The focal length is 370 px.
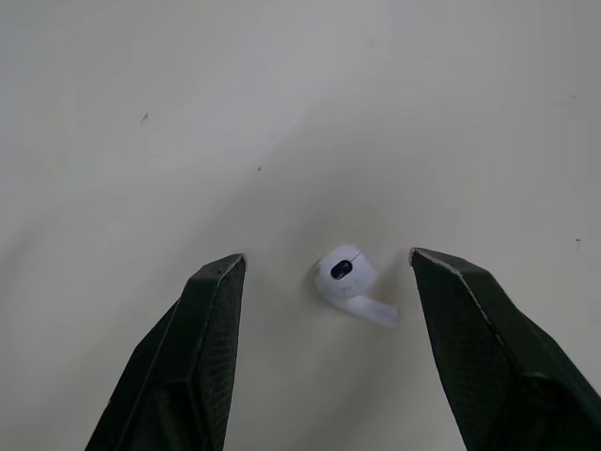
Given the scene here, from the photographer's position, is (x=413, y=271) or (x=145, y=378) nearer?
(x=145, y=378)

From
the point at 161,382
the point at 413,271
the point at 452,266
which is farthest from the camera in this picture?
the point at 413,271

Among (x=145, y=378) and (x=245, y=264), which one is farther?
(x=245, y=264)

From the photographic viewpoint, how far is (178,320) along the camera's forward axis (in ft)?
0.225

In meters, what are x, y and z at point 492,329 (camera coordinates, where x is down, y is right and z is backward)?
(0.018, 0.033, -0.063)

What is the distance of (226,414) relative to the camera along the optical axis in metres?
0.077

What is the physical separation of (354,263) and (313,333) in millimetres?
24

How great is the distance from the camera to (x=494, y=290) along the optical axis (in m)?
0.070

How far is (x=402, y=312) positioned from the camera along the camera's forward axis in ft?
0.348

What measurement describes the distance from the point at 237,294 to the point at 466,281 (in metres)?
0.051

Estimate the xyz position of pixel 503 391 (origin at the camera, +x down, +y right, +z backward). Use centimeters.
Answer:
(2.8, 3.4, -6.0)

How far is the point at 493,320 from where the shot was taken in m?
0.064

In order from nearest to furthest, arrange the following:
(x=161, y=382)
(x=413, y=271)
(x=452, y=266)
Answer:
(x=161, y=382), (x=452, y=266), (x=413, y=271)

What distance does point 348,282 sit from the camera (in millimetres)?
104

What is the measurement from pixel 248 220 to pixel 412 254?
1.87 inches

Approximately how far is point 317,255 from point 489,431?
0.058 metres

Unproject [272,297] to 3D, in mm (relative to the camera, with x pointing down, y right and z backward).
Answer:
(21, -8, -108)

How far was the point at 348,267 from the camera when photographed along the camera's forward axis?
0.104 metres

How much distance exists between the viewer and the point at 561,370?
0.190 ft

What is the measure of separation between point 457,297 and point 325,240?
0.137 ft

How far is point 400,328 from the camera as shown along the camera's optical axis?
106 millimetres

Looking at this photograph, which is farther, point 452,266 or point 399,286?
point 399,286

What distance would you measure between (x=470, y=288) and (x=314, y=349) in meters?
0.052
